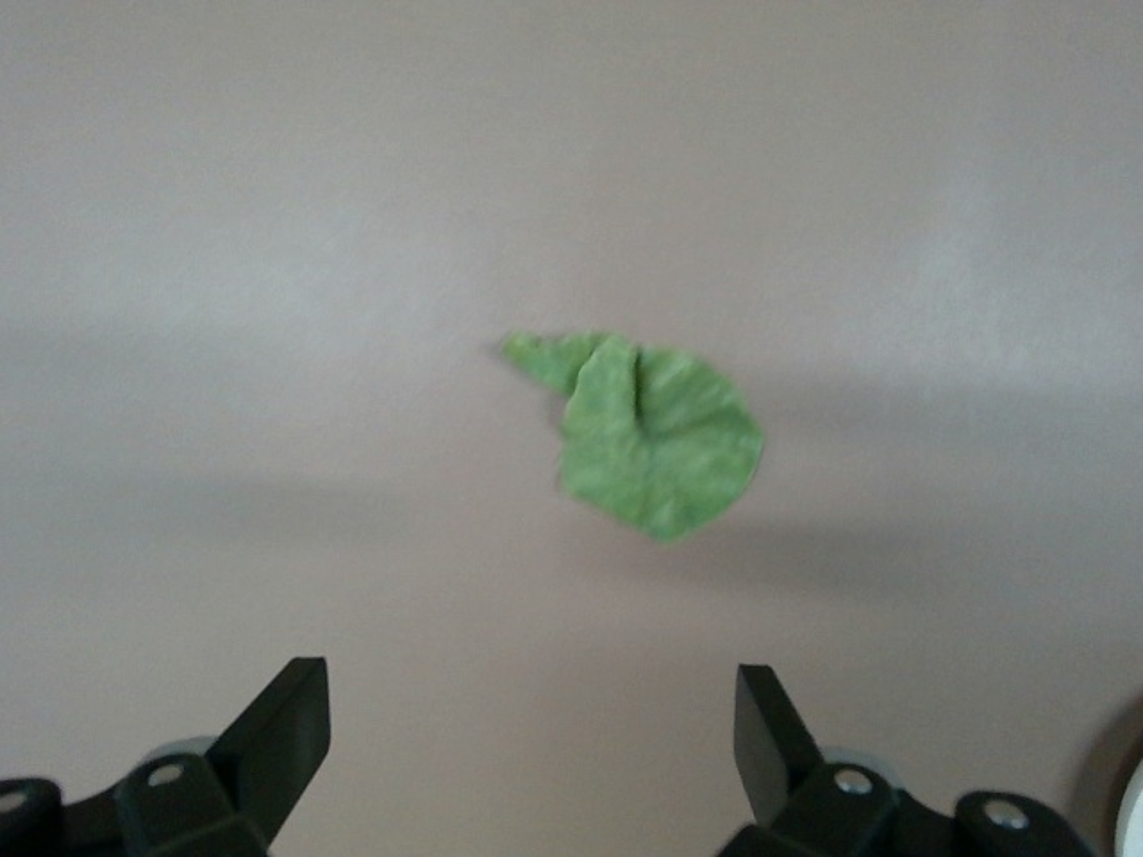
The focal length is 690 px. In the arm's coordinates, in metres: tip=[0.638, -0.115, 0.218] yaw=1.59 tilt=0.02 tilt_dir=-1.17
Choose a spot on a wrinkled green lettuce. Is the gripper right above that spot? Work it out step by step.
Wrinkled green lettuce: pixel (661, 432)
Going straight down, the gripper lands at: (568, 509)
Gap right in the image ≈ 0.052 m
Gap up in the image ≈ 0.042 m
Image right, in the arm's axes = (cos(yaw), sin(yaw)) = (cos(1.59), sin(1.59)) = (-0.019, 1.000)
Image up, in the arm's axes = (-sin(yaw), cos(yaw)) = (-1.000, -0.019)
Move = gap right × image right + gap up × image up = 0.052 × (-0.019, 1.000) + 0.042 × (-1.000, -0.019) = (-0.043, 0.051) m
Goal = tip + move = (0.638, -0.115) + (-0.043, 0.051) = (0.595, -0.064) m
Distance to move = √((-0.043)² + 0.051²) = 0.067 m
Lined up (within 0.02 m)? 0.067 ≥ 0.02, so no
